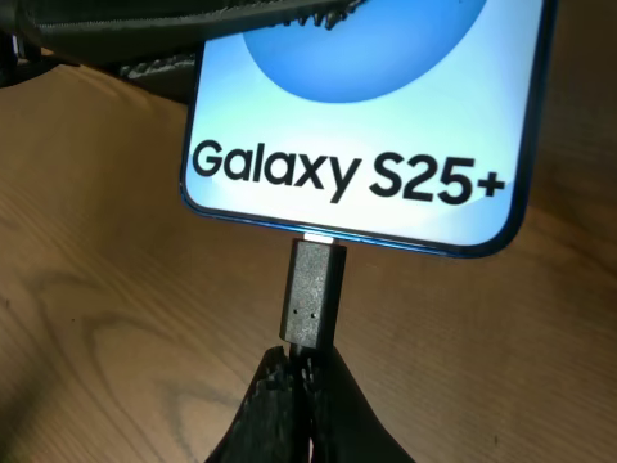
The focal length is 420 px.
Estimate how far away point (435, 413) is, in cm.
26.9
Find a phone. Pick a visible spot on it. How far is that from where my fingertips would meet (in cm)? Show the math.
Where the fingertips would meet: at (289, 383), depth ≈ 9.5 cm
Phone: at (361, 135), depth ≈ 8.2 cm
Ahead = object depth − fingertip depth = 8.2 − 9.5 = -1.3 cm
Right of the fingertips ≈ 1.4 cm
Down from the fingertips ≈ -5.3 cm
Total distance = √(ahead² + right² + down²) = √((-1.3)² + 1.4² + (-5.3)²) = 5.6 cm
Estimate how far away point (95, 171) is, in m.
0.454
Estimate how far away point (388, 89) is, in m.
0.081
